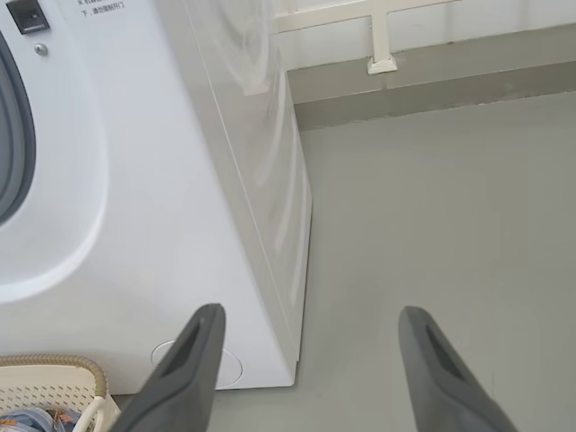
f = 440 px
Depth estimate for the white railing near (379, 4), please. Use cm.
102 cm.
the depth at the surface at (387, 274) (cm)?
65 cm.
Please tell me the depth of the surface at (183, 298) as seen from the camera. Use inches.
17 in.
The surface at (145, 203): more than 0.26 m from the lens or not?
Yes.
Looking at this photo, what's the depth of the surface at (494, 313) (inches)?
22 in.
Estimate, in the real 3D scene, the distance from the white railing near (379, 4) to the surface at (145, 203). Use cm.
87 cm.
